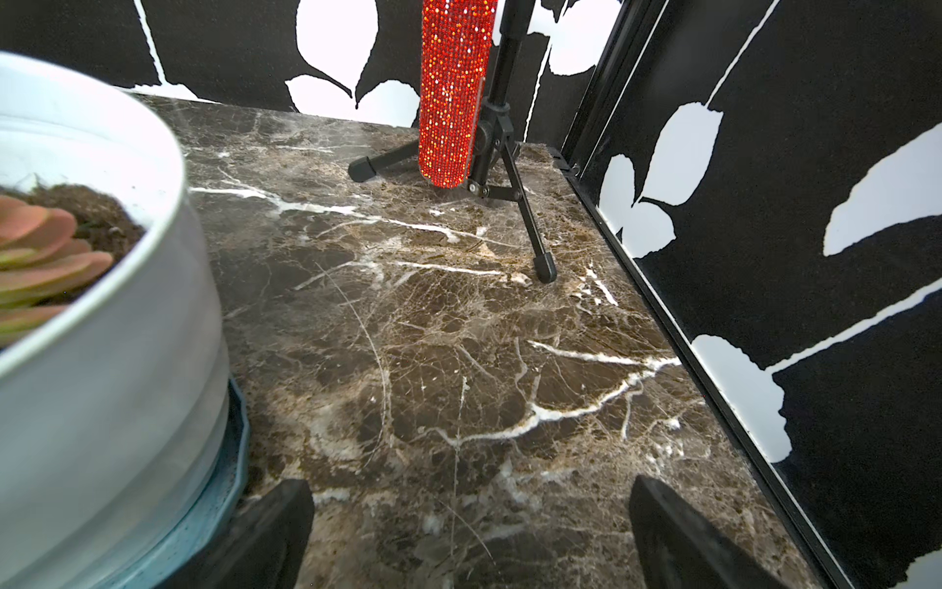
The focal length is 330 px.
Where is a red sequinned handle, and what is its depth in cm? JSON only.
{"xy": [456, 21], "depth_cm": 16.4}
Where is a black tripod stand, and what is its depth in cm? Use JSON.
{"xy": [495, 144], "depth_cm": 25.8}
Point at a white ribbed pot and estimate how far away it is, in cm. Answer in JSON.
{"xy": [116, 401], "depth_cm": 6.6}
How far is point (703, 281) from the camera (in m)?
0.32
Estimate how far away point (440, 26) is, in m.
0.17
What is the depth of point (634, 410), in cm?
20.9
